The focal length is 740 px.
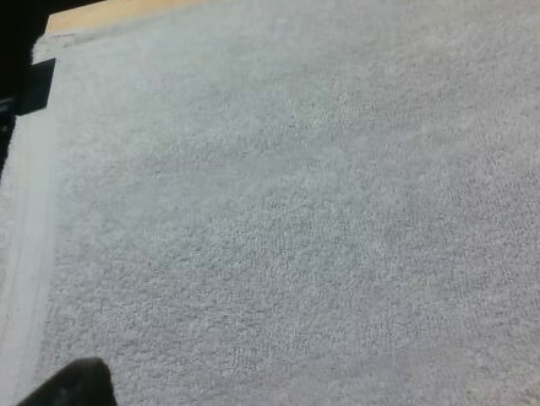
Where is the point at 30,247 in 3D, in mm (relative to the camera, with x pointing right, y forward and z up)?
(-147, 466, -27)

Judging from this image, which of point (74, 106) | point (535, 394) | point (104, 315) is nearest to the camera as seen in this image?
point (535, 394)

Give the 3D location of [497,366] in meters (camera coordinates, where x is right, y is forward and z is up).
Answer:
(0.098, 0.317, -0.070)

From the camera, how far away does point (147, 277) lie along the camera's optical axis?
0.418 metres

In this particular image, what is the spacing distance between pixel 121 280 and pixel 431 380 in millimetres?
187

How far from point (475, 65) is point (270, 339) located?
0.220 meters

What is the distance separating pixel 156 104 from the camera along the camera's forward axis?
535mm

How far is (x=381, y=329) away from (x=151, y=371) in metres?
0.116

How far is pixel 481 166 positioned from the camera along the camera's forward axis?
400 millimetres

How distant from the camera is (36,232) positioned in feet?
1.558

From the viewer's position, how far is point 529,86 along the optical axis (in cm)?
43.2

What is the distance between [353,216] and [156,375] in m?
0.132

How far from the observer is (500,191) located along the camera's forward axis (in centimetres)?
38.3

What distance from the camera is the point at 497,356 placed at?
1.048 feet

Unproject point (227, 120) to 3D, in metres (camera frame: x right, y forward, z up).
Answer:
(-0.028, 0.497, 0.054)

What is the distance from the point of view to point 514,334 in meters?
0.325

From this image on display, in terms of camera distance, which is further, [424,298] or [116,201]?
[116,201]

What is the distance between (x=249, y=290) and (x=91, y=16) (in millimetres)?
376

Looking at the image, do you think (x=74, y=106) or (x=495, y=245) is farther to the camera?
(x=74, y=106)

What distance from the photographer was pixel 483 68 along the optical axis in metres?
0.455

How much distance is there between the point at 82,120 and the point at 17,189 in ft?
0.225

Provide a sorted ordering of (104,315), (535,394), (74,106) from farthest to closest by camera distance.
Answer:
1. (74,106)
2. (104,315)
3. (535,394)
